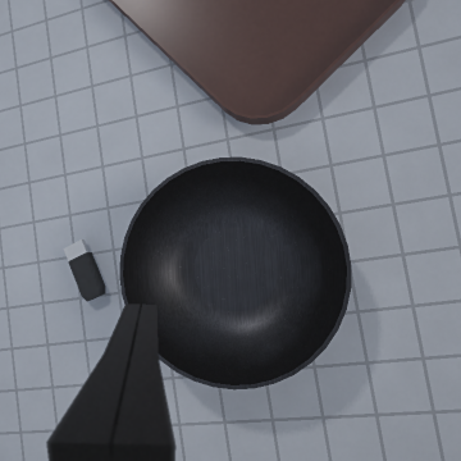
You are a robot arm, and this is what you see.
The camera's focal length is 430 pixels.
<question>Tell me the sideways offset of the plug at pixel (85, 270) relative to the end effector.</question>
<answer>72 mm to the left</answer>
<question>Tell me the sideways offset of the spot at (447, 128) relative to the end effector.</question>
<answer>218 mm to the right</answer>
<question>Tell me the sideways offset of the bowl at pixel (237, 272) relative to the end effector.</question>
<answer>62 mm to the right</answer>
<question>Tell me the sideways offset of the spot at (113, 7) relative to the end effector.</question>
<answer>51 mm to the left</answer>
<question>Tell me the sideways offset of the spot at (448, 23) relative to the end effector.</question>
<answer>221 mm to the right</answer>
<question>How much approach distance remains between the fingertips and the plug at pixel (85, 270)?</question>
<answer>Roughly 228 mm</answer>
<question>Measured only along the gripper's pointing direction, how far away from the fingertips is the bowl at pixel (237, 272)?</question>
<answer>Roughly 205 mm</answer>
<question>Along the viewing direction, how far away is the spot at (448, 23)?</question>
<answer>Roughly 330 mm</answer>
